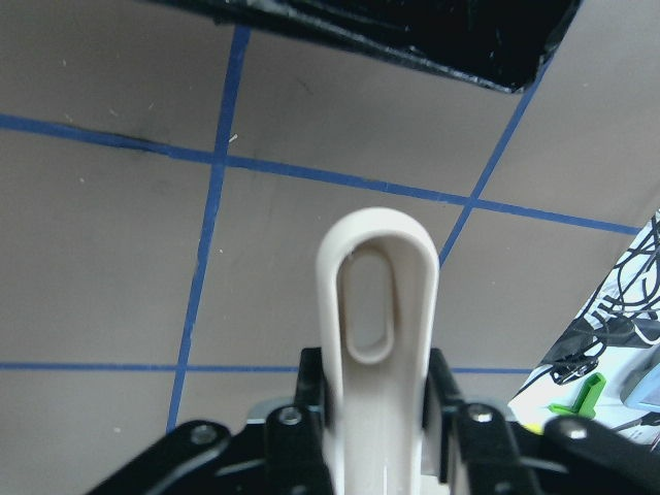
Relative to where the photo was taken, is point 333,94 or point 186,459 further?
point 333,94

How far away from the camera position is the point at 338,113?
37.5cm

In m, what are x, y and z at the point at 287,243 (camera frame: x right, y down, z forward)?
(-0.047, -0.002, 0.441)

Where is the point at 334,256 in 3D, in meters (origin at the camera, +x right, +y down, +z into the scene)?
(-0.001, 0.003, 0.124)

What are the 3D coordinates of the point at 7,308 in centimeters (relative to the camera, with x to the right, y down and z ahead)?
(-28.4, 5.4, 41.2)

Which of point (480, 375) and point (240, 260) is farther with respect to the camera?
point (480, 375)

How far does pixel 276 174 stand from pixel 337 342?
279 millimetres

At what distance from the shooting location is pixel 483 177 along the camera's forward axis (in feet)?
1.470

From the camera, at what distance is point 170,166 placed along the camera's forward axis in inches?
14.52

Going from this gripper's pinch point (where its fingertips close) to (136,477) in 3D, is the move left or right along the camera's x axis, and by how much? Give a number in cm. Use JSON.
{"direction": "left", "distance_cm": 4.8}

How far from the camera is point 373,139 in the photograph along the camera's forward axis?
0.397 meters

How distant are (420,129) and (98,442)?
1.618ft

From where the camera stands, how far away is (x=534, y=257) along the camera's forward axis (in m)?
0.534

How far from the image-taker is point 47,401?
19.32 inches

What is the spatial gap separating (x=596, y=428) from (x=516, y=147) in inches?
14.74

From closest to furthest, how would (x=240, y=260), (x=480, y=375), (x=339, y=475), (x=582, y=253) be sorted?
(x=339, y=475)
(x=240, y=260)
(x=582, y=253)
(x=480, y=375)

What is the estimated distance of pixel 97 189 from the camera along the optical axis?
365 mm

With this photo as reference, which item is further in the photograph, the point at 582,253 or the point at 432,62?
the point at 582,253

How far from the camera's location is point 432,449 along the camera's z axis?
13.5cm

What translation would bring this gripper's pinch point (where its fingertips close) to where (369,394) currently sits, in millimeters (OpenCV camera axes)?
(-1, 12, 4)

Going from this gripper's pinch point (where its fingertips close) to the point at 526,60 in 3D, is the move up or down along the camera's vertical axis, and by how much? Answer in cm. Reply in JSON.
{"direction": "up", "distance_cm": 14.3}

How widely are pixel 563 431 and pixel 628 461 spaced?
1.4 centimetres

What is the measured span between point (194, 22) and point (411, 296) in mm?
263

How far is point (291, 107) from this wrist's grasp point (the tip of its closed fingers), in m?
0.253

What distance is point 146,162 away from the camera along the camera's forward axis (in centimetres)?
36.2

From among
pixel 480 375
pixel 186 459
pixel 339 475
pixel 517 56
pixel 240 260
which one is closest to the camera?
pixel 186 459

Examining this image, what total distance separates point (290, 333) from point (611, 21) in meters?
0.405
